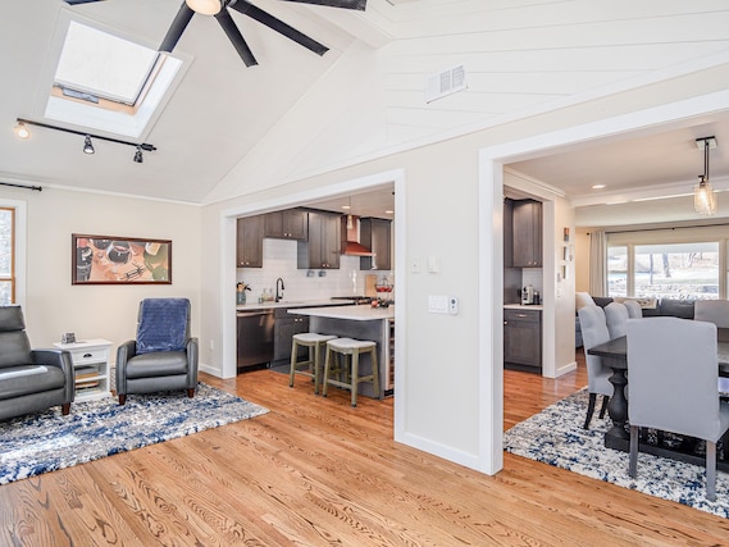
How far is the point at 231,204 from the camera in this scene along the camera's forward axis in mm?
5573

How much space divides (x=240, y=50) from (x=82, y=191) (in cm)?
368

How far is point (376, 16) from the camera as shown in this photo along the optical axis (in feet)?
10.5

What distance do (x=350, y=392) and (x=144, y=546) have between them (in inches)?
114

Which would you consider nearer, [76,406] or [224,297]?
[76,406]

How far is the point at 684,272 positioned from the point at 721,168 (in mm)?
4998

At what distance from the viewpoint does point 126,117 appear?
14.7 feet

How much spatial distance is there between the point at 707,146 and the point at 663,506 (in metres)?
2.99

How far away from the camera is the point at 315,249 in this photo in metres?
7.11

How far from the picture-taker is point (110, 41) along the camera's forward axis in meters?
3.92

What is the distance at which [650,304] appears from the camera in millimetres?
7755

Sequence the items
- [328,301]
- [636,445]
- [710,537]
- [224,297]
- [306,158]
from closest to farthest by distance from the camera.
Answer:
[710,537], [636,445], [306,158], [224,297], [328,301]

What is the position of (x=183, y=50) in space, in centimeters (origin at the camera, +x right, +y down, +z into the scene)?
(-144, -178, 349)

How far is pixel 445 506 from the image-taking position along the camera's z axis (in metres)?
2.46

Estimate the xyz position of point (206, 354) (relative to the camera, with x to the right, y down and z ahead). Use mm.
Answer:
(-2186, 1124, 6065)

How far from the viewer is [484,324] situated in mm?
2846

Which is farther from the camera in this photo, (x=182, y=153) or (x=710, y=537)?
(x=182, y=153)

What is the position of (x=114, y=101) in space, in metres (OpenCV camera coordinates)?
(-2.48, -1.71, 4.38)

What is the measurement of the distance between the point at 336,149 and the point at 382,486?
2.79m

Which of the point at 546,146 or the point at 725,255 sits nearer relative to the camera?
the point at 546,146

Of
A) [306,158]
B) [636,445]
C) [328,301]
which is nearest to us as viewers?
[636,445]

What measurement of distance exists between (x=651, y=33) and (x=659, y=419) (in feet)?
7.31

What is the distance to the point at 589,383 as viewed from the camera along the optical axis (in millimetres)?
3551
